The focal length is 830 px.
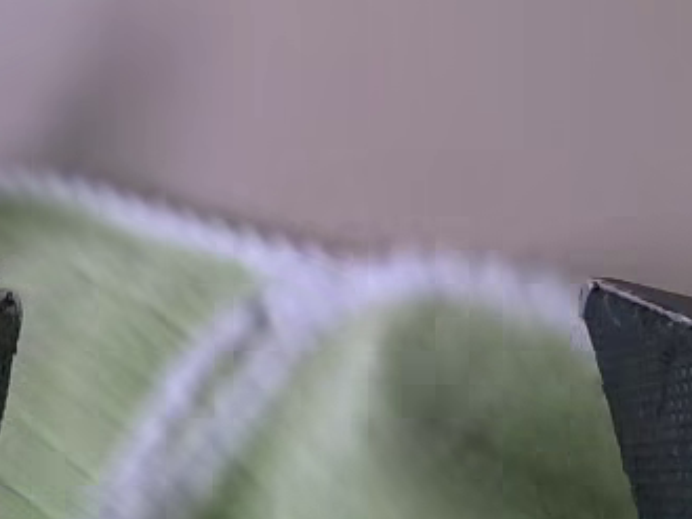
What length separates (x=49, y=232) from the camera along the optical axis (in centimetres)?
20.4

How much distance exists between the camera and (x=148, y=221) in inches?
7.54

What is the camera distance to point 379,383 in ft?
0.44

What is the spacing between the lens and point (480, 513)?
0.393 feet

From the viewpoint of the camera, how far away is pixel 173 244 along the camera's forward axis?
18.4 centimetres

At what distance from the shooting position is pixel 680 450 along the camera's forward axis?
8.5 cm

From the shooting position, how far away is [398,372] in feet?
0.44

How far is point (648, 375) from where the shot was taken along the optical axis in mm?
91

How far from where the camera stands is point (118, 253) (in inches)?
7.48
